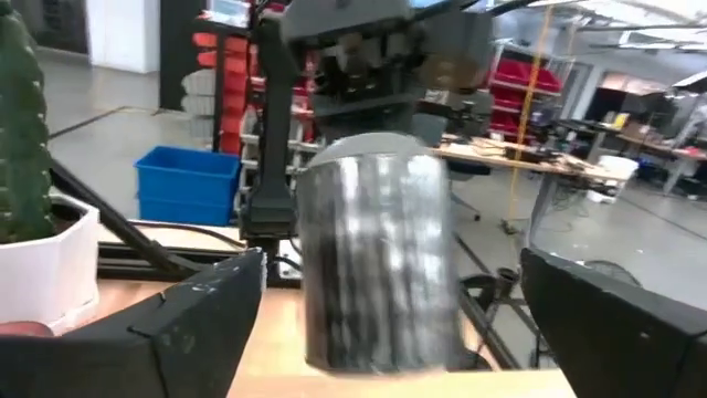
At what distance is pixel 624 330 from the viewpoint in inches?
2.73

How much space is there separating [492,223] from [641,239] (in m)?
1.76

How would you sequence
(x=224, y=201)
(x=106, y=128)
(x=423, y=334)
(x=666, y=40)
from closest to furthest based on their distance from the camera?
(x=423, y=334)
(x=224, y=201)
(x=106, y=128)
(x=666, y=40)

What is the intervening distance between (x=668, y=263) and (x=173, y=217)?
413.9cm

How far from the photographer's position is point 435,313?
0.15m

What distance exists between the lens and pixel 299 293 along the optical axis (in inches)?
23.59

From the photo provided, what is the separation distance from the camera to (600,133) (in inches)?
183.11

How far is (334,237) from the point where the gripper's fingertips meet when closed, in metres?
0.05

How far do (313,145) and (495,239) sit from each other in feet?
5.88

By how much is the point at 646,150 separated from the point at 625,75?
116.0 centimetres

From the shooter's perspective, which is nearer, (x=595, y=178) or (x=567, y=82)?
(x=595, y=178)

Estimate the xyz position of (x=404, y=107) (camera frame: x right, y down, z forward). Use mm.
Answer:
(28, -53, 205)

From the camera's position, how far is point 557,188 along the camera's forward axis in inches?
108.08

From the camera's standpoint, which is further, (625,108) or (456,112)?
(625,108)

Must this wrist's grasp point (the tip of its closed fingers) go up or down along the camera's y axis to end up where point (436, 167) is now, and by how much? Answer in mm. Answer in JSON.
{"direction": "up", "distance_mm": 34}

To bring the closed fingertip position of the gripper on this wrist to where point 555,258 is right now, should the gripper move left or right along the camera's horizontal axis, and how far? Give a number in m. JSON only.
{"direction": "right", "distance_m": 0.043}

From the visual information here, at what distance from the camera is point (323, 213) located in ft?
0.52

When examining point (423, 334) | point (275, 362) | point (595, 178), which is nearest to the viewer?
point (423, 334)

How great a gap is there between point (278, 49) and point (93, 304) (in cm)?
41.8

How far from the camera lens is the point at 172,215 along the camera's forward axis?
216.3 cm

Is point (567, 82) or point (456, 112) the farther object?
point (567, 82)

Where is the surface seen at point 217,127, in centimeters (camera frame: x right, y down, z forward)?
(-97.3, -51.8, 251.6)

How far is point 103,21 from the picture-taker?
4.52m

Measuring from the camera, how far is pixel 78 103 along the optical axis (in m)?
3.90

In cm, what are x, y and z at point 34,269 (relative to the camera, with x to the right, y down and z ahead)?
(-34.8, 7.4, 38.6)

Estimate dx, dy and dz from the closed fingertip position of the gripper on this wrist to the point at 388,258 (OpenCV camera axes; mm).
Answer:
(3, 5, 38)

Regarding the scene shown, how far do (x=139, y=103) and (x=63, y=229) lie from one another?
4560 millimetres
